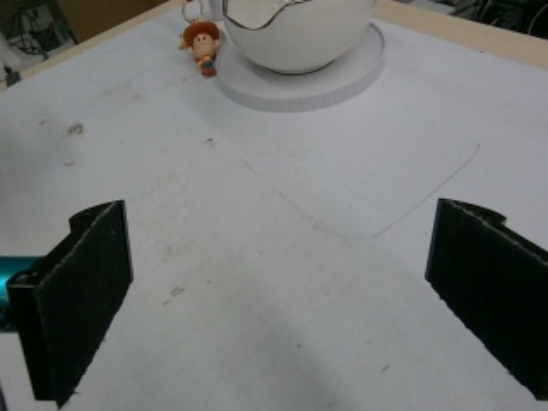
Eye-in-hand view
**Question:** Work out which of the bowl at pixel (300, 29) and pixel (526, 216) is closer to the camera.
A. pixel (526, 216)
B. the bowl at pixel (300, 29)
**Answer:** A

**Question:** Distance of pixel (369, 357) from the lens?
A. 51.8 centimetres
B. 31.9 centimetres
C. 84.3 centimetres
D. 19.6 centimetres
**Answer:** D

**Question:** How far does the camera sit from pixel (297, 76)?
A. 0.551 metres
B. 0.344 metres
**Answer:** B

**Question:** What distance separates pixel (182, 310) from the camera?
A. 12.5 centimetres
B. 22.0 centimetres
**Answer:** B

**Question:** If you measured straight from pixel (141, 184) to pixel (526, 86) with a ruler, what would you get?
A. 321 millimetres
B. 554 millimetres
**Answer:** A

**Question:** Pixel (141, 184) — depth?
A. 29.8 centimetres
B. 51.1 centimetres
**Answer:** A

